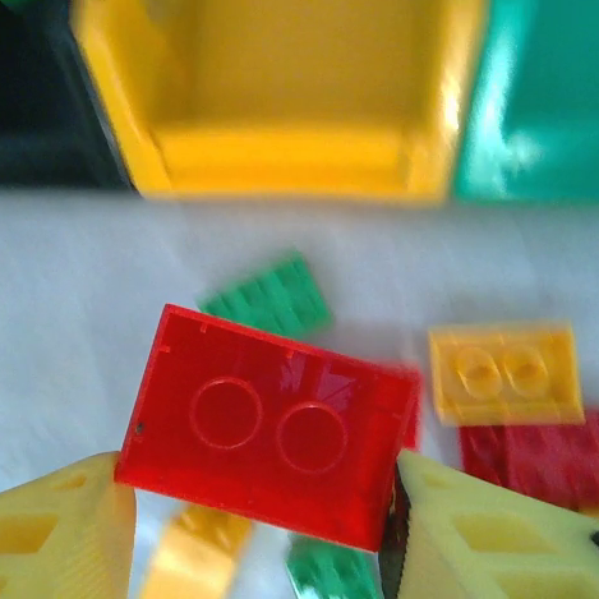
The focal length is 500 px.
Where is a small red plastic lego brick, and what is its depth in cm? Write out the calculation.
Pixel: (271, 427)
Edges: (139, 392), (394, 462)
Size in the image = sqrt((394 - 139)^2 + (462 - 392)^2) = 264 px
Actual size ≈ 4.6 cm
Distance = focal length * actual size / size in the image = 500 * 4.6 / 264 = 8.7 cm
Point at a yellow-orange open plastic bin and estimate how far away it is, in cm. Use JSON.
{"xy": [284, 159], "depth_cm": 18.3}
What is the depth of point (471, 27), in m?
0.136
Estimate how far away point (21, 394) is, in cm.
25.2
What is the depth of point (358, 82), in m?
0.214
